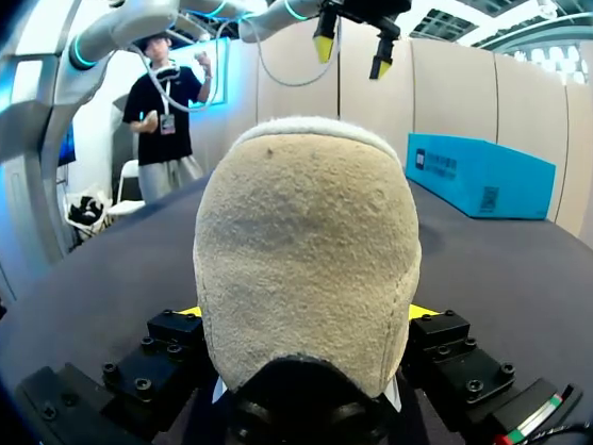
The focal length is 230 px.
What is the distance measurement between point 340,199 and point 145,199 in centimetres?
146.3

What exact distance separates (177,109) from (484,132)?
91.04 inches

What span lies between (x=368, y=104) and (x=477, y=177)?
1.46 m

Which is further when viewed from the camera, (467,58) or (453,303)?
(467,58)

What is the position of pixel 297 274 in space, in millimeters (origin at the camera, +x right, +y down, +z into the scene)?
(0, 12, 53)

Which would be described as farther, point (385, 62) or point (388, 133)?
point (388, 133)

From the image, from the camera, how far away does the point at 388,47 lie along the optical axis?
0.801 feet

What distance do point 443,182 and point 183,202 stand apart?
1.787ft

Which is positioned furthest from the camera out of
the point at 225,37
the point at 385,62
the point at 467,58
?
the point at 225,37

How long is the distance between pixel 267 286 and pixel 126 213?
6.362 feet

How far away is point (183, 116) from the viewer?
1.12 m

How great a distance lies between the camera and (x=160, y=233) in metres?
0.28

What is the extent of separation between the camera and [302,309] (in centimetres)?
5.3

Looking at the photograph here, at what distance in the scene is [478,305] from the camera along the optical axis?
13.3 centimetres

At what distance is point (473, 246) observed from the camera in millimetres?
221

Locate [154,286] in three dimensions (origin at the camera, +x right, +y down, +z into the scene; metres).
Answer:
(-0.132, 0.059, 0.171)

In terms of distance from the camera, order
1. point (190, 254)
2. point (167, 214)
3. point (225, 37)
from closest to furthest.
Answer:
point (190, 254), point (167, 214), point (225, 37)

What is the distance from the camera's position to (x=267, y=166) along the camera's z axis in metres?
0.06

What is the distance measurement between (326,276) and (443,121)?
205.8cm

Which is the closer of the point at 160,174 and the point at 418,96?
the point at 160,174

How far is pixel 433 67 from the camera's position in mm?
1286

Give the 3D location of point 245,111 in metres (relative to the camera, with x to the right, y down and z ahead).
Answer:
(-0.469, -0.990, 1.795)

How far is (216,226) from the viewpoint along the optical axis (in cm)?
5.9
